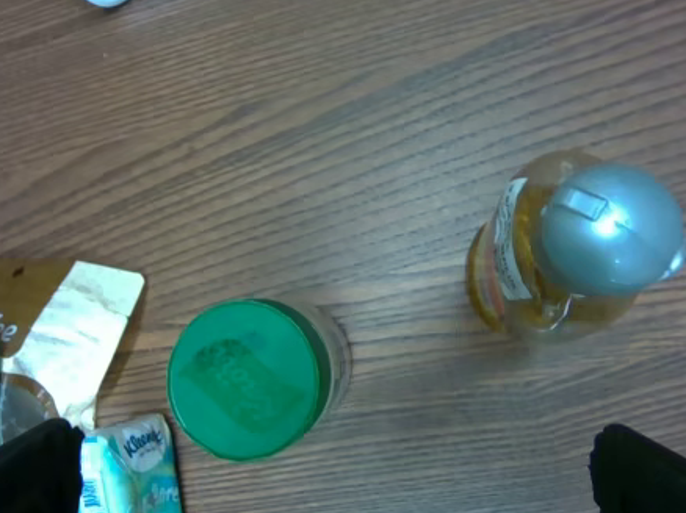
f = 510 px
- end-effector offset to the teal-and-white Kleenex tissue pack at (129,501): 109 millimeters left, then 139 millimeters down, then 104 millimeters forward
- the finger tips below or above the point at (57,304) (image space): below
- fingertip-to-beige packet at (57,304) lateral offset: 165 millimeters left
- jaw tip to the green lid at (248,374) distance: 116 millimeters
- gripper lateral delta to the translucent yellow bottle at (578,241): 52 millimeters right
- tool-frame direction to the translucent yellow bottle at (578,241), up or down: up
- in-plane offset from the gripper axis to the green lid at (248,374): 41 millimeters left, then 54 millimeters down
